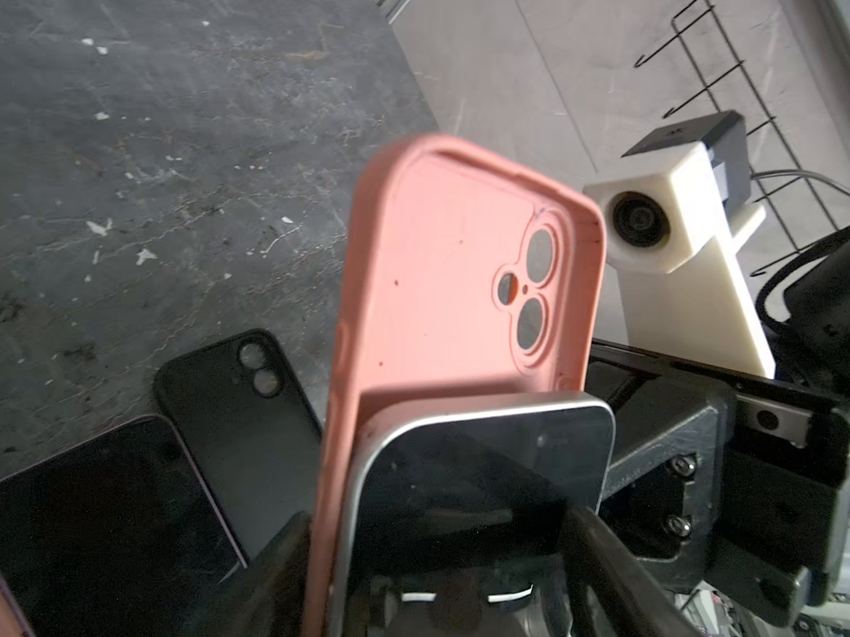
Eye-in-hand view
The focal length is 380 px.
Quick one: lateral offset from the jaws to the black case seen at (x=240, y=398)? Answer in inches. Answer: Left 4.9 inches.
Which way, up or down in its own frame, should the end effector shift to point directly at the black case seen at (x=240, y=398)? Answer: Down.
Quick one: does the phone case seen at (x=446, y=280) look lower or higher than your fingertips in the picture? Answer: Higher.
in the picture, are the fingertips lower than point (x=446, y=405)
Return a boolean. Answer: True.
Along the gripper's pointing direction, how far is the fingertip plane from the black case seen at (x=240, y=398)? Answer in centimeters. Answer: About 12.9 centimeters.
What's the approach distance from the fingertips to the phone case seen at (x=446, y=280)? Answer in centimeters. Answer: About 0.9 centimeters.
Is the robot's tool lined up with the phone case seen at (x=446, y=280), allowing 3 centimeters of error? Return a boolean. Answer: False
